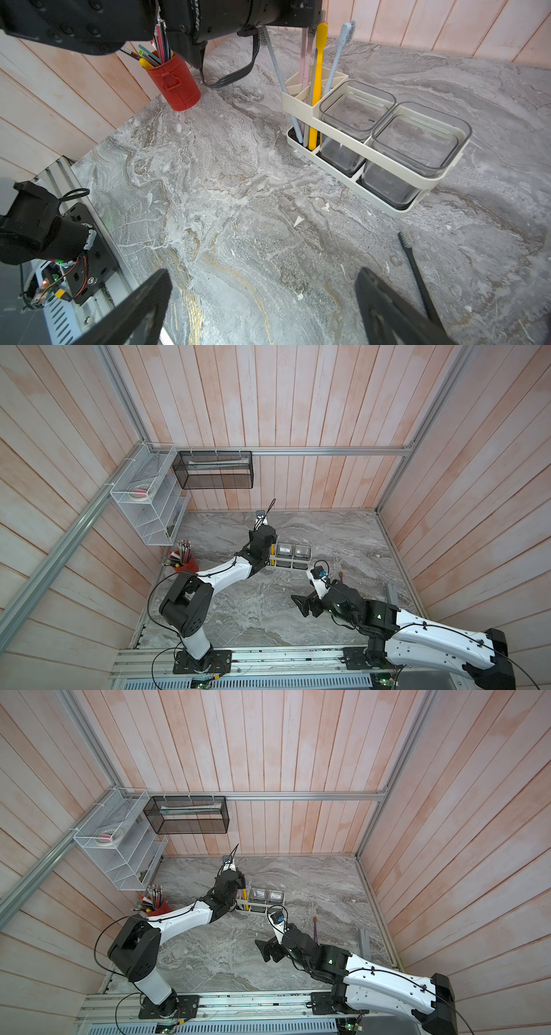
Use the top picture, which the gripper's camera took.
- Could you work out how far sideways the hand needs to shift to line up with the dark toothbrush seen at [414, 269]?
A: right by 188 millimeters B: left by 188 millimeters
- A
- the toothbrush holder seen at [298, 111] less than 100 millimeters from the end effector fingertips
A: No B: Yes
- A
- So how far away from us is the dark toothbrush seen at [414, 269] in this picture?
A: 121 millimeters B: 241 millimeters
- B
